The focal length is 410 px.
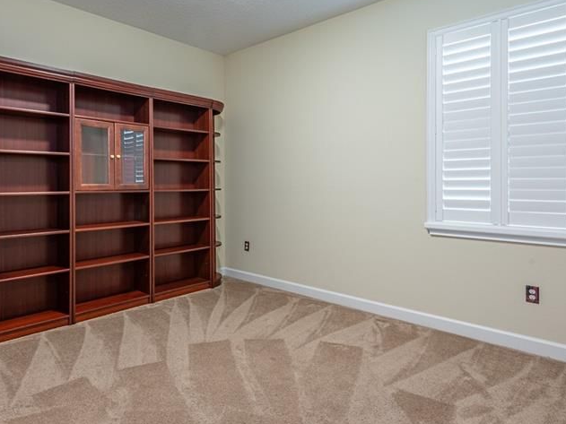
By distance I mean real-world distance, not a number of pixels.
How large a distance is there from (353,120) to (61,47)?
106 inches

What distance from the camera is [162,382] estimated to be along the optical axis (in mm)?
2349

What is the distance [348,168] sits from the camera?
3.85m

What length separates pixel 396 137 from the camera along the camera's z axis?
3543mm

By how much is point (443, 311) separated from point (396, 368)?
896 mm

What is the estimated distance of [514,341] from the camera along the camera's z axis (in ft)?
10.2

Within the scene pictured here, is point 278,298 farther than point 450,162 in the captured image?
Yes

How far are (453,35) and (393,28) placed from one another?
0.50 metres

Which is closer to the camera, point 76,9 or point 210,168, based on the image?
point 76,9

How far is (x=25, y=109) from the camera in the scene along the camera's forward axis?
110 inches

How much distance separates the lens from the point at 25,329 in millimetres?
2856

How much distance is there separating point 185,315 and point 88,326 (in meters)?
0.79

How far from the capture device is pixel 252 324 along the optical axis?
334 centimetres

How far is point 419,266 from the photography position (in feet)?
11.5

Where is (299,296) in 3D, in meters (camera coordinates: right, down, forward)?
(0.13, 0.83, 4.20)

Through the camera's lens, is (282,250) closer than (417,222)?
No

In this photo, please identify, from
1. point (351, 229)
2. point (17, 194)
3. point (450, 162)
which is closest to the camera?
point (17, 194)

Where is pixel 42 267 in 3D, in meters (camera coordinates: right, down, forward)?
(-1.98, 0.46, 3.15)

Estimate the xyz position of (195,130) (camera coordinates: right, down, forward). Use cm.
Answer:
(-94, -86, 416)

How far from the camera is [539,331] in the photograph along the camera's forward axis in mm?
3014

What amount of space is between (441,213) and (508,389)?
1.27 m

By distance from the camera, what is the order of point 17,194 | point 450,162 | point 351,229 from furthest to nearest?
1. point 351,229
2. point 450,162
3. point 17,194

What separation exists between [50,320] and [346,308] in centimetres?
250
